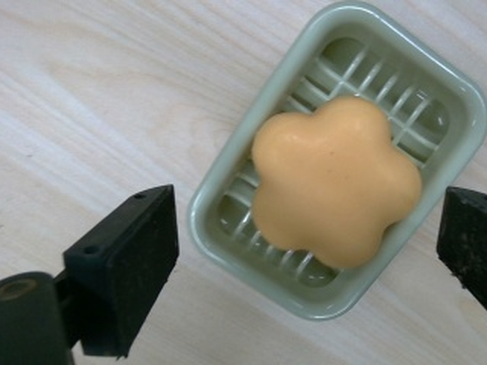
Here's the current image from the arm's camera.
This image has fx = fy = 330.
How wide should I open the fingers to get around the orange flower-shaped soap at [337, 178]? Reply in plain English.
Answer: Edge to edge, the orange flower-shaped soap at [337, 178] spans 0.061m.
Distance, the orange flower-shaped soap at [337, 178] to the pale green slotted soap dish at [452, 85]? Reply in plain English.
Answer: The direct distance between the orange flower-shaped soap at [337, 178] and the pale green slotted soap dish at [452, 85] works out to 0.067m.
